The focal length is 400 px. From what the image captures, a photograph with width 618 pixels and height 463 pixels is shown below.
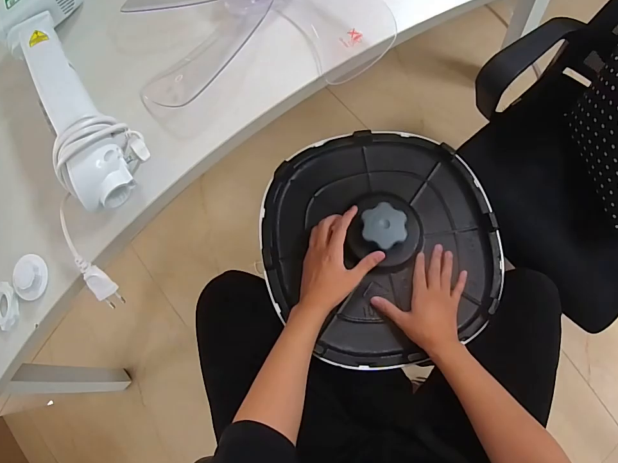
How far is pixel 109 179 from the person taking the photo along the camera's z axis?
13.01 inches

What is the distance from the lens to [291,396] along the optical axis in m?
0.434

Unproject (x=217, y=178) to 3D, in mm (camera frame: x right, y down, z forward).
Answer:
(-299, -176, 1254)

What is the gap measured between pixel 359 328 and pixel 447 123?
87.1 centimetres

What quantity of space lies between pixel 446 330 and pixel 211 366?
0.374m

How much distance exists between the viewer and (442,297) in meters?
0.578

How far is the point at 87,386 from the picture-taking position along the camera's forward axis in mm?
1125

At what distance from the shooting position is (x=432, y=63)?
4.225 ft

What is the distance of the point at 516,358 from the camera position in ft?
1.838

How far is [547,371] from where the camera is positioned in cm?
52.0

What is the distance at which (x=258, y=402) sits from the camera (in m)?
0.408

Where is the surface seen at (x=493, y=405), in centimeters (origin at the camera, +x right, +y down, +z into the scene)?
(21.1, 20.3, 38.9)

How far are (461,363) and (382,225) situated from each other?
24.7cm

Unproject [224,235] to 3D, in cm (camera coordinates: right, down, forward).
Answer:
(-26.3, 0.8, 120.1)

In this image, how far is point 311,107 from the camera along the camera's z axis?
1.292 meters

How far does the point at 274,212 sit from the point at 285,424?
34.5 centimetres
